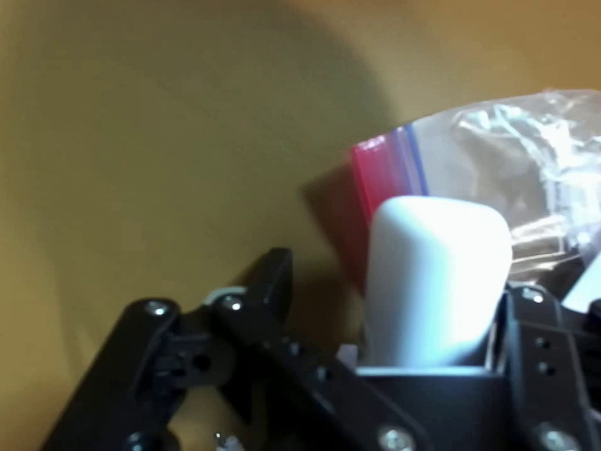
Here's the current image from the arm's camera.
camera depth of the spot at pixel (494, 124): 6 inches.
the spot at pixel (571, 234) vs the umbrella at pixel (431, 275) nearer camera: The umbrella at pixel (431, 275).
the spot at pixel (216, 181) distance from viewpoint: 7 inches.
distance camera to the spot at pixel (154, 371): 4 inches.
